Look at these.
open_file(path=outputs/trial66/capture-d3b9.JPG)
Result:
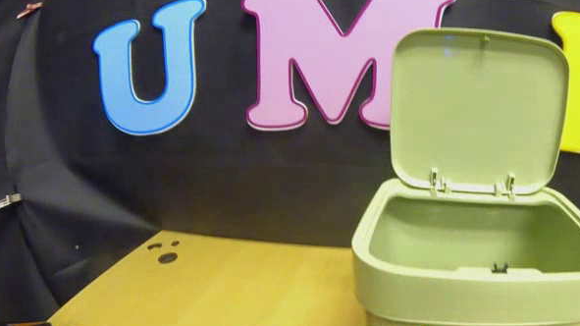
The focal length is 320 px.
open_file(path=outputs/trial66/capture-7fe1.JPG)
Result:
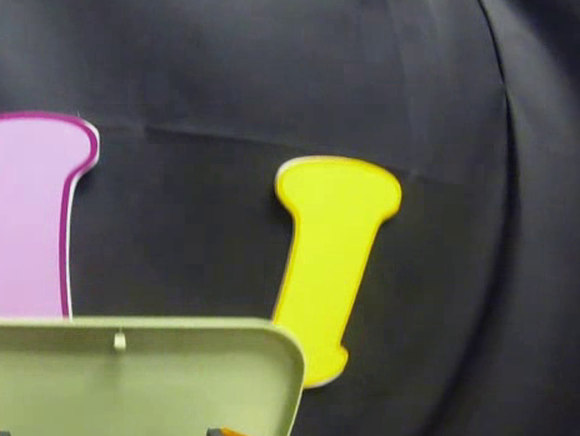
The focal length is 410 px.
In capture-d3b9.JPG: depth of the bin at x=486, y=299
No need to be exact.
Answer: about 14 centimetres
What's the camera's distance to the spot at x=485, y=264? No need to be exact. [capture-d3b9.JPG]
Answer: about 32 centimetres
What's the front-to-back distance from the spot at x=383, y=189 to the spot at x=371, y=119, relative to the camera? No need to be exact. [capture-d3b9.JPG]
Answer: about 21 centimetres
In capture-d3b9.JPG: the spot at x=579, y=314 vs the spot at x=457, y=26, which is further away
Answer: the spot at x=457, y=26
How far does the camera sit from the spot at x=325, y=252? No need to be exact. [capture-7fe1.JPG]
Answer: about 43 centimetres
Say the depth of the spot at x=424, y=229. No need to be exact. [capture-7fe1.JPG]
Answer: about 52 centimetres
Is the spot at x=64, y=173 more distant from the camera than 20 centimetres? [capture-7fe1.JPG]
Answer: yes
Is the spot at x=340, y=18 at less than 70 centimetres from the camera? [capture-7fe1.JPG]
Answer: yes
